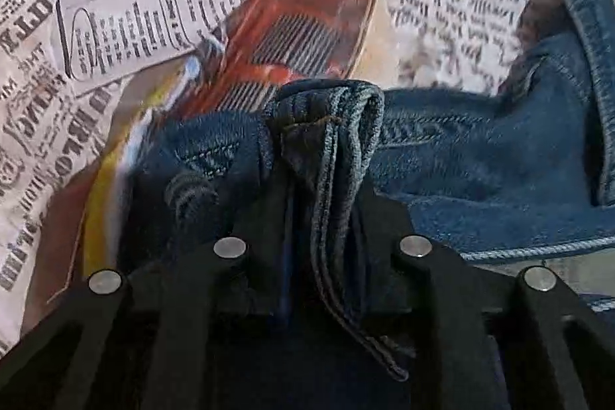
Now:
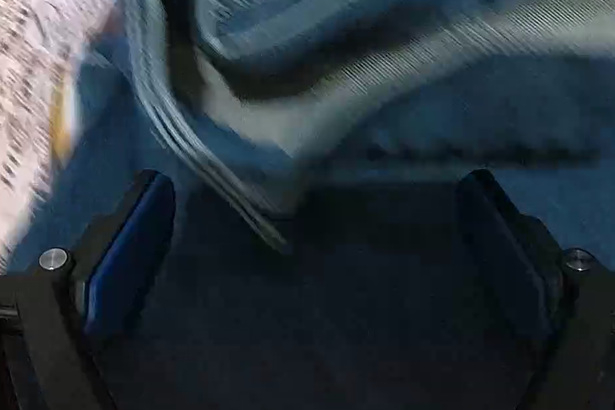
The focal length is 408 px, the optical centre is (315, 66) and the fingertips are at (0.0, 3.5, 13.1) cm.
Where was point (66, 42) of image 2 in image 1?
[97, 80]
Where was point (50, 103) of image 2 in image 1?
[60, 155]
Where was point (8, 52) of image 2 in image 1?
[10, 50]
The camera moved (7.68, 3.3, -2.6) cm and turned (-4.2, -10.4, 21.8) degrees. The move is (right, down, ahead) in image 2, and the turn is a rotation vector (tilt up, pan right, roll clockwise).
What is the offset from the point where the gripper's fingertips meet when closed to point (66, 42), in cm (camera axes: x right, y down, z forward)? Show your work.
Same point in image 1: (97, 80)
Lens distortion: too large to triangulate
Depth ~ 18.1 cm
Right of the camera ~ -12.8 cm
Down from the camera ~ -1.2 cm
From the fingertips = (right, down, depth) - fingertips = (-12.8, -1.2, 18.1) - (0.0, 3.5, 13.1) = (-12.8, -4.7, 5.0) cm
Is that point where the fingertips would close? no
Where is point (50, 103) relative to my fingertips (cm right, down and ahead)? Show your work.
Same point in image 1: (60, 155)
Lens distortion: too large to triangulate
Depth ~ 16.8 cm
Right of the camera ~ -12.9 cm
Down from the camera ~ 1.8 cm
From the fingertips = (right, down, depth) - fingertips = (-12.9, 1.8, 16.8) - (0.0, 3.5, 13.1) = (-12.9, -1.7, 3.7) cm
Is that point where the fingertips would close? no
